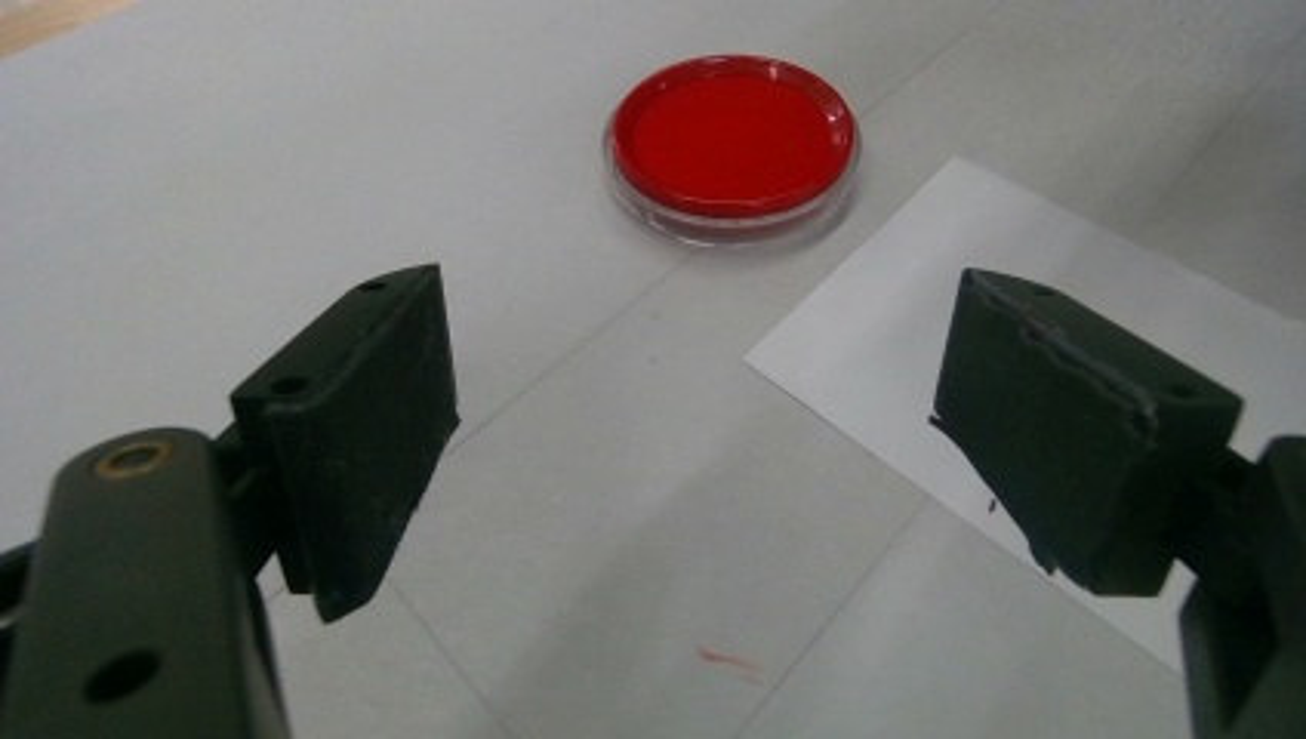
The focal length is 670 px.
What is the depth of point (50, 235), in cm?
21.9
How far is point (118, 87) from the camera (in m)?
0.266
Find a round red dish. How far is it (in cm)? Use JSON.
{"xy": [731, 133], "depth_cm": 21.1}
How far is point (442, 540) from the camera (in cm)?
15.5
